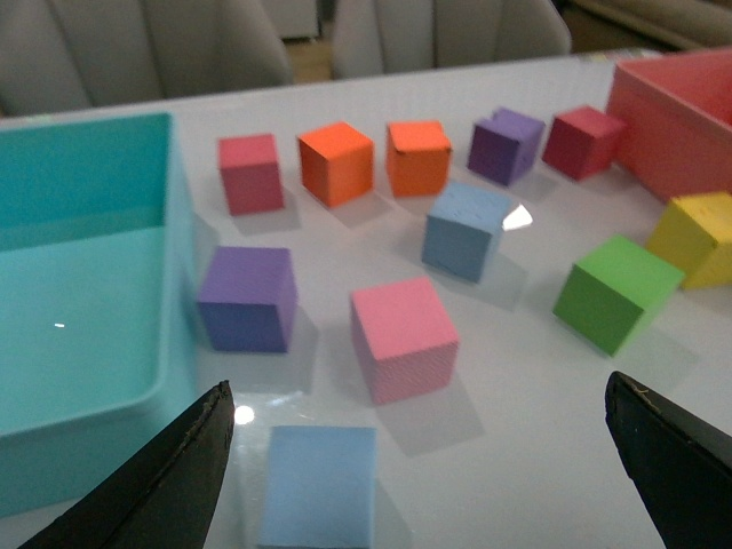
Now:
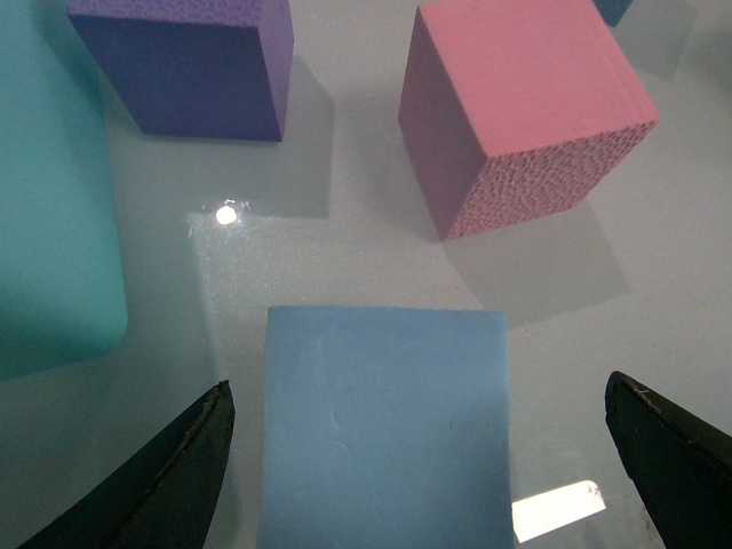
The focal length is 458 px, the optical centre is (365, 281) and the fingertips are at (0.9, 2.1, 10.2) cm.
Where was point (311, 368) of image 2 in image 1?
[284, 454]
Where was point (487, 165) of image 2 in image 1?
[377, 363]
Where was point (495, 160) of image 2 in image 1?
[380, 361]
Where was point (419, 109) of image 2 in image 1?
[356, 335]
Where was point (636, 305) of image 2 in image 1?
[489, 442]
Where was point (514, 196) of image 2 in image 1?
[402, 379]
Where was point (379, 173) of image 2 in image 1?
[341, 368]
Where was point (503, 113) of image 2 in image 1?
[384, 339]
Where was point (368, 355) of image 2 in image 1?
[310, 449]
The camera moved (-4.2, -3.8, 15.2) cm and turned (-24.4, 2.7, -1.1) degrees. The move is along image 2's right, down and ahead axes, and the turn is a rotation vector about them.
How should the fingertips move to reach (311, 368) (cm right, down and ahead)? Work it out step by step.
Same point in image 1: (284, 454)
Lens distortion: small
Without the rotation = (284, 454) rotated by (24.4, -2.7, 1.1) degrees = (266, 250)
Parallax in y = 250 - 368 = -118 px
Pixels from centre = 250 - 281 = -31 px
Depth = (focal length * move down - pixels from centre * move ahead) / parallax = (458 * (-3.8) - (-31) * 15.2) / (-118) = (-1740.4 - (-471.2)) / (-118) = -1269.2 / (-118) = 10.8 cm
Right of the camera = (x - centre x) * depth / focal length = (311 - 365) * 10.8 / 458 = -1.3 cm
Down from the camera = (y - centre y) * depth / focal length = (368 - 281) * 10.8 / 458 = 2.1 cm
From the fingertips = (right, down, depth) - fingertips = (-1.3, 2.1, 10.8) - (0.9, 2.1, 10.2) = (-2.2, 0.0, 0.6) cm
If I closed now, would that point be between the fingertips? maybe
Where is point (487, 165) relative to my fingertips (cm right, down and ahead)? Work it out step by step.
Same point in image 1: (377, 363)
Lens distortion: small
Without the rotation = (377, 363) rotated by (24.4, -2.7, 1.1) degrees = (355, 165)
Parallax in x = 355 - 487 = -132 px
Pixels from centre = 355 - 365 = -10 px
Depth = (focal length * move right - pixels from centre * move ahead) / parallax = (458 * (-4.2) - (-10) * 15.2) / (-132) = (-1923.6 - (-152)) / (-132) = -1771.6 / (-132) = 13.4 cm
Right of the camera = (x - centre x) * depth / focal length = (487 - 365) * 13.4 / 458 = 3.6 cm
Down from the camera = (y - centre y) * depth / focal length = (165 - 281) * 13.4 / 458 = -3.4 cm
From the fingertips = (right, down, depth) - fingertips = (3.6, -3.4, 13.4) - (0.9, 2.1, 10.2) = (2.7, -5.5, 3.2) cm
If I closed now, would that point be between the fingertips? no
